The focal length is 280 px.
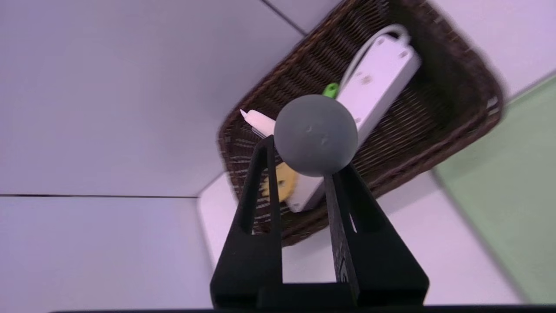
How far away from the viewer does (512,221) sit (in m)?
0.27

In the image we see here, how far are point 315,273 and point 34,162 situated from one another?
0.41m

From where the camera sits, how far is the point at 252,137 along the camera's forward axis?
1.387ft

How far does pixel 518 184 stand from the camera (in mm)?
274

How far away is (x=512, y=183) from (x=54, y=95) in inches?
18.94

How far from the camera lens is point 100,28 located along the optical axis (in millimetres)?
255

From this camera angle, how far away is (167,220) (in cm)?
53.7

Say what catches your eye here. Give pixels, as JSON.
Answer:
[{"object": "grey foam ball", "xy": [316, 135]}]

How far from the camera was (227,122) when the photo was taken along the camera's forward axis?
39.5 centimetres

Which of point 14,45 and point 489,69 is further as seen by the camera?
point 14,45

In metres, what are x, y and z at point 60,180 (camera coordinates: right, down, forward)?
(-0.315, 0.032, 0.401)

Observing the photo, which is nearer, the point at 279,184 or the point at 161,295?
the point at 279,184

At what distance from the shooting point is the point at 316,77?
368mm

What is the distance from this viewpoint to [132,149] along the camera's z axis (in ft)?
1.34

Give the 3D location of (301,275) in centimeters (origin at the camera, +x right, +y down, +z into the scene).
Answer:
(3.6, 17.5, 41.9)

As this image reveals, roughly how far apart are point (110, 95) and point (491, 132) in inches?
16.63

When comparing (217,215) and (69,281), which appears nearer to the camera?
(69,281)

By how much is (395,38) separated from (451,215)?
0.20 metres
